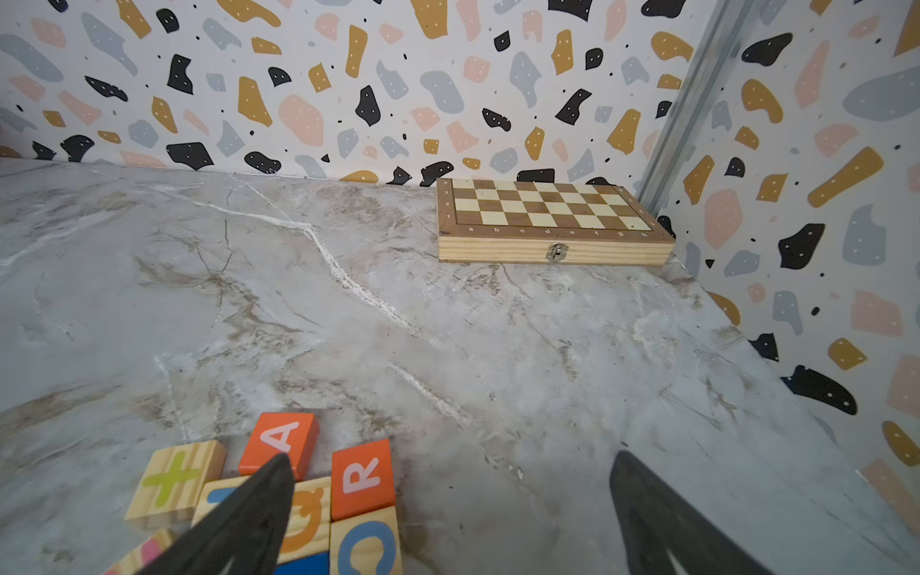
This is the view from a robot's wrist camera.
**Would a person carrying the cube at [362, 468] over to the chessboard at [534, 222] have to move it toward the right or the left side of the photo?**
right

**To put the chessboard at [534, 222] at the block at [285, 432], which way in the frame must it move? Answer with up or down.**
down

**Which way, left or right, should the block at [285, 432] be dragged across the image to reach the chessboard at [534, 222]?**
right

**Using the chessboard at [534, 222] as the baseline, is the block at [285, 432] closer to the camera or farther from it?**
closer

